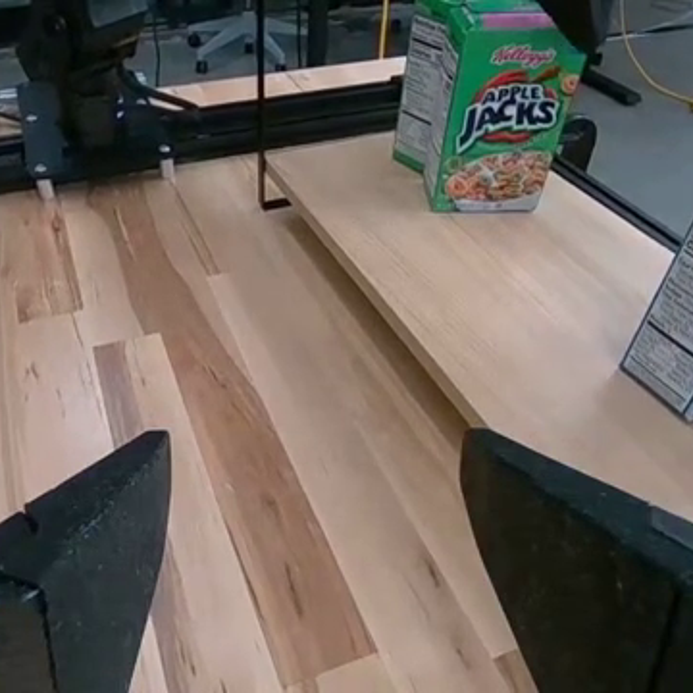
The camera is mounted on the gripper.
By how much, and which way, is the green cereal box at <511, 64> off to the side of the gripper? Probably 129 mm right.
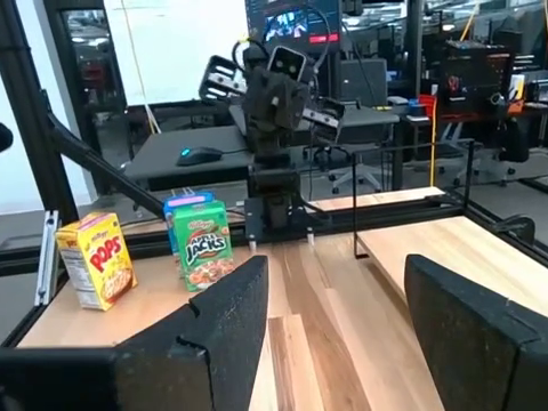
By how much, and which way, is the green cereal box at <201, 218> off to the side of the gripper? Probably 159 mm left.
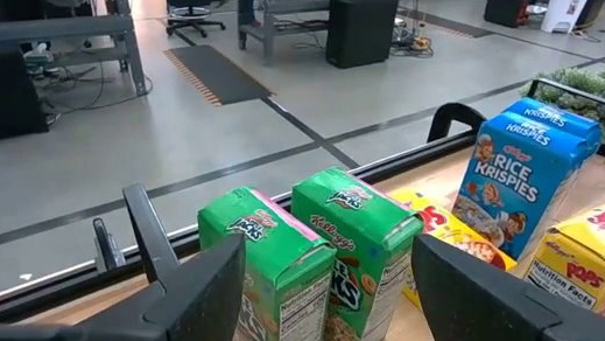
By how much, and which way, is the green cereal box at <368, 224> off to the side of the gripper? Probably 27 mm right.
